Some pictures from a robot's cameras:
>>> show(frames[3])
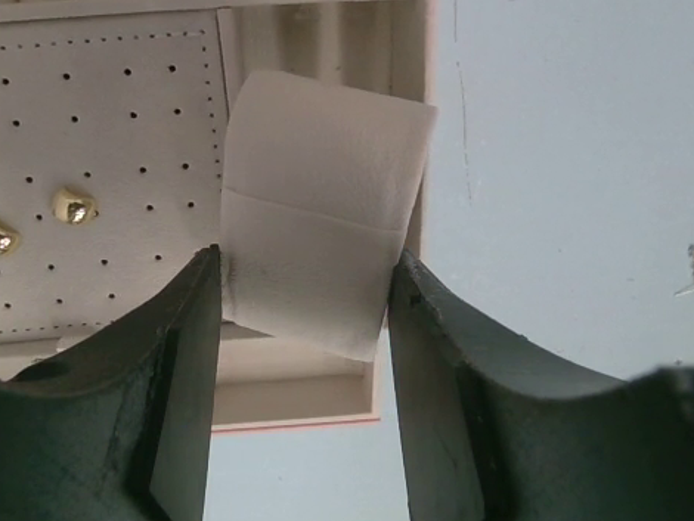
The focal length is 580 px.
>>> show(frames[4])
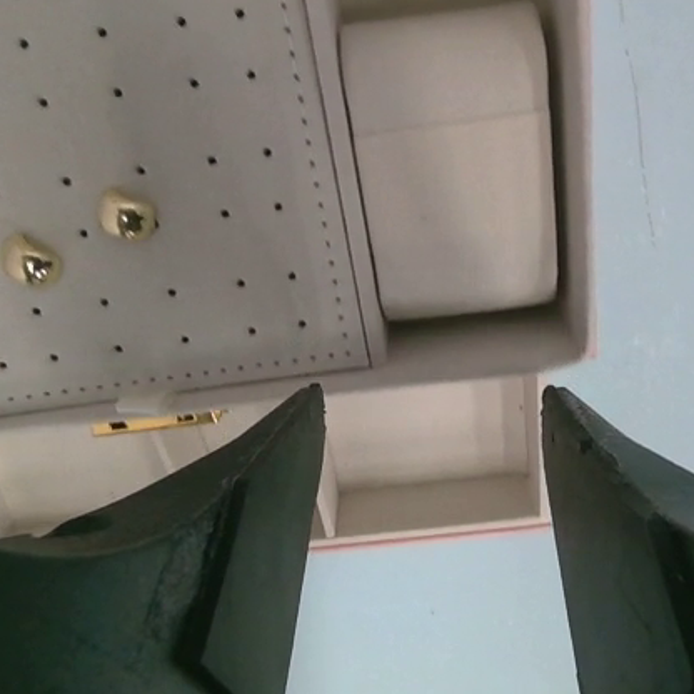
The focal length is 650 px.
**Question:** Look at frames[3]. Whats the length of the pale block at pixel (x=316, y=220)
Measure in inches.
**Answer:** 2.6 in

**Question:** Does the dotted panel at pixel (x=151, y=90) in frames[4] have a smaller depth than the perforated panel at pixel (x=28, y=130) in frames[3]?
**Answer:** yes

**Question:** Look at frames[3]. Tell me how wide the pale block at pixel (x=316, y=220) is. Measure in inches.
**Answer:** 1.8 in

